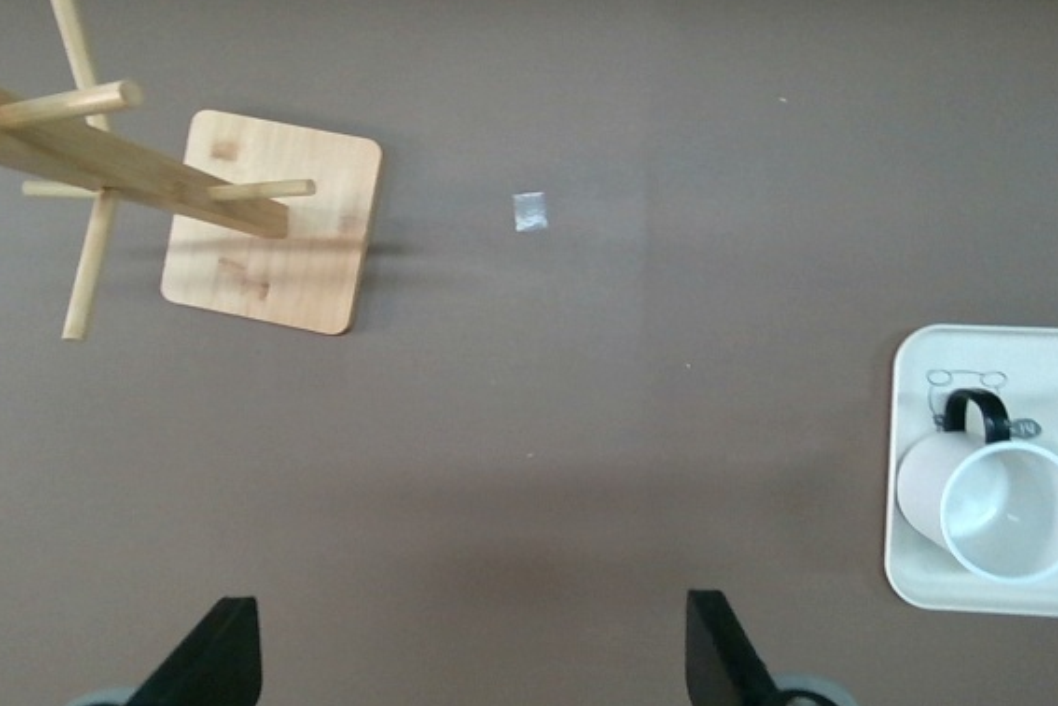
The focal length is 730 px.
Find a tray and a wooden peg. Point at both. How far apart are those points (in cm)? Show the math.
Tray: at (1049, 374), depth ≈ 55.4 cm
Wooden peg: at (116, 96), depth ≈ 25.4 cm
Gap across the image ≈ 56.4 cm
Depth gap = 55.4 − 25.4 = 30.0 cm
Distance = √(gap across the image² + depth gap²) = √(56.4² + 30.0²) = 63.9 cm
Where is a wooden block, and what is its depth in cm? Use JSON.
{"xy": [295, 281], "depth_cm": 58.0}
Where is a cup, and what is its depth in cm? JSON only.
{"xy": [999, 501], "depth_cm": 54.9}
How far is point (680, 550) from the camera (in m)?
0.574
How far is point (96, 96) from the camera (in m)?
0.259
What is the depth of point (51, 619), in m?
0.611
